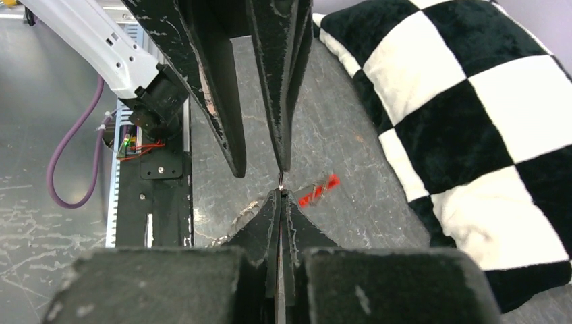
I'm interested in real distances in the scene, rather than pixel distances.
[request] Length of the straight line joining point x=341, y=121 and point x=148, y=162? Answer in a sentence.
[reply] The distance separating point x=341, y=121 and point x=148, y=162 is roughly 37.9 cm.
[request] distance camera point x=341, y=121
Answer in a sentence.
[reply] The camera depth at point x=341, y=121 is 61.0 cm.
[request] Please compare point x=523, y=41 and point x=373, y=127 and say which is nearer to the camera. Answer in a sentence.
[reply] The nearer to the camera, of point x=523, y=41 and point x=373, y=127, is point x=523, y=41.
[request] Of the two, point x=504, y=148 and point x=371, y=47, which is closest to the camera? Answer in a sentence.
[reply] The nearer to the camera, of point x=504, y=148 and point x=371, y=47, is point x=504, y=148.
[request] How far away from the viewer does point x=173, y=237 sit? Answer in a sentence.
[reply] The picture puts point x=173, y=237 at a depth of 46.9 cm.
